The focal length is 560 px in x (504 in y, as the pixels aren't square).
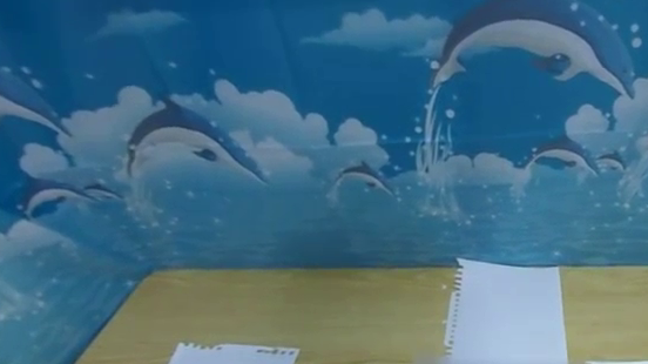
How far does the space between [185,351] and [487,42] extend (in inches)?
19.78

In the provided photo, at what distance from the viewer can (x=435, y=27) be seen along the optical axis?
51.7 centimetres

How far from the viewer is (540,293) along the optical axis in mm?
654

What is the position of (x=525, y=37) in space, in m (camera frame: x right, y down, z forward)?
(0.184, -0.151, 0.504)

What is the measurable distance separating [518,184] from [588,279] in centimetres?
18.4

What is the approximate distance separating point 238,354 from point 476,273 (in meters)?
0.305

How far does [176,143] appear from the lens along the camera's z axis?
0.706 m

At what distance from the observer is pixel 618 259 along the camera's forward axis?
26.00 inches

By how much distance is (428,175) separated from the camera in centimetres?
63.2

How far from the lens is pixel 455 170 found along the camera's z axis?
0.619 m

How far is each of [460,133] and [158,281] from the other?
478mm

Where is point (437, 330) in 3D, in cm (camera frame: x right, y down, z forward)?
(12.9, 19.3, 63.4)

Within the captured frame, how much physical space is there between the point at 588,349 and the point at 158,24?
1.865 feet

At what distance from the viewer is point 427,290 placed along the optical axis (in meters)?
0.704

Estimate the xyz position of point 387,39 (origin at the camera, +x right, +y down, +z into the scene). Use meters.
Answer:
(0.059, -0.146, 0.533)

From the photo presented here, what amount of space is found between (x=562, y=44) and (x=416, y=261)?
37.2 centimetres

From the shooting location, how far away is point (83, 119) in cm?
66.0

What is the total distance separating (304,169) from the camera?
0.660m
